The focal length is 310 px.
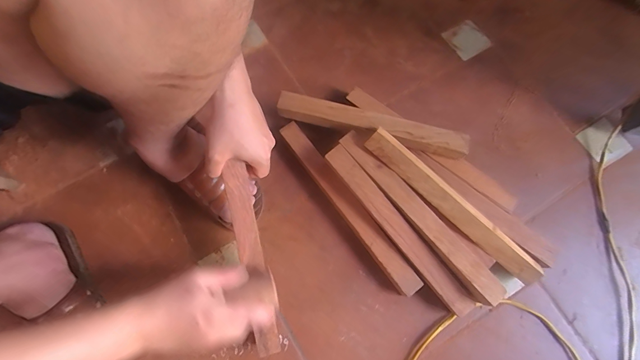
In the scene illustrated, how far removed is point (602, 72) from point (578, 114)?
12.2cm

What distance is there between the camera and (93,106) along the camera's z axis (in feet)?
1.22

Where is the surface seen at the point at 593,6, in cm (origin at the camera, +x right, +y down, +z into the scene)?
(61.8, -39.2, 70.8)

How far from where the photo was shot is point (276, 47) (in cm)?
61.8

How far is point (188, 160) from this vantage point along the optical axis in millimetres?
465

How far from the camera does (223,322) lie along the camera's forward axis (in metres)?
0.35

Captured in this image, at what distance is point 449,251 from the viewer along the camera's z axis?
1.496 feet

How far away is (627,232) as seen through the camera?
0.54 meters

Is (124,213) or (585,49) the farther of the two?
(585,49)

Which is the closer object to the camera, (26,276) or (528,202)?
(26,276)

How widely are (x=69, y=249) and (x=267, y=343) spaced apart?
333 millimetres

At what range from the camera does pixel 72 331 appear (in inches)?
11.15

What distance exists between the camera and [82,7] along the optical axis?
0.509 ft

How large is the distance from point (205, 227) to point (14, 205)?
1.052ft

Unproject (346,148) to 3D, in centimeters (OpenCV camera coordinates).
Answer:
(4.2, -5.0, 49.4)

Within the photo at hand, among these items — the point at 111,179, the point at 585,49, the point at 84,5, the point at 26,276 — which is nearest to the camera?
the point at 84,5

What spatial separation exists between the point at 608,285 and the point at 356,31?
63.0 cm

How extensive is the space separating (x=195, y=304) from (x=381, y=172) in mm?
310

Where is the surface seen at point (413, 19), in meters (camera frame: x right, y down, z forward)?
(0.193, -0.331, 0.648)

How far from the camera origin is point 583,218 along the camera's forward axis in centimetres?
53.7

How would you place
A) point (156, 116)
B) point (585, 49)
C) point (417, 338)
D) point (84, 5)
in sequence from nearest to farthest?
point (84, 5), point (156, 116), point (417, 338), point (585, 49)

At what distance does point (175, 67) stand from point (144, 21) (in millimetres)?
48

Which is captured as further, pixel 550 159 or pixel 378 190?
pixel 550 159
